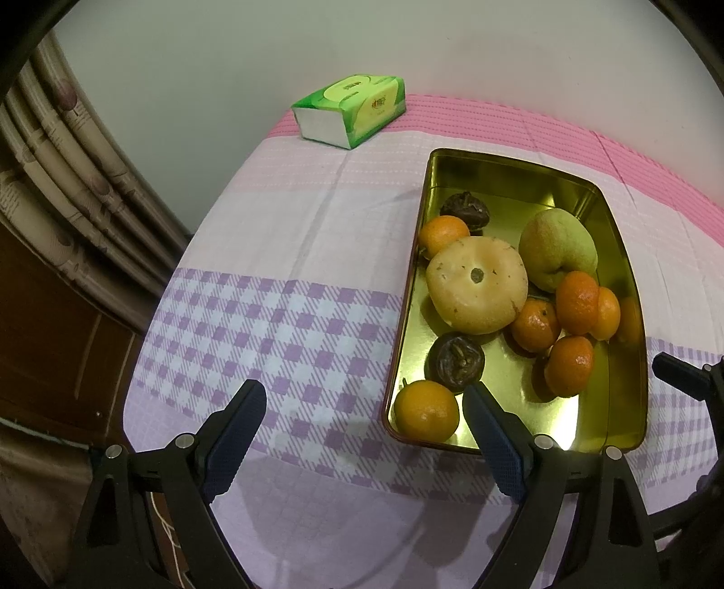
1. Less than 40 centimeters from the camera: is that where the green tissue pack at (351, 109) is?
Yes.
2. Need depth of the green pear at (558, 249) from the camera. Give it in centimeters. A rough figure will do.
15 centimeters.
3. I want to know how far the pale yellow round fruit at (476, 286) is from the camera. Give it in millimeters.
154 millimeters.
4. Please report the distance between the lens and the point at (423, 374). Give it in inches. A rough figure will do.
7 inches.
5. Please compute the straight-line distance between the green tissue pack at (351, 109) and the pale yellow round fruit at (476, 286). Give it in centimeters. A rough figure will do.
26 centimeters.
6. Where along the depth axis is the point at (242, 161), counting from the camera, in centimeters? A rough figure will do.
58 centimeters.
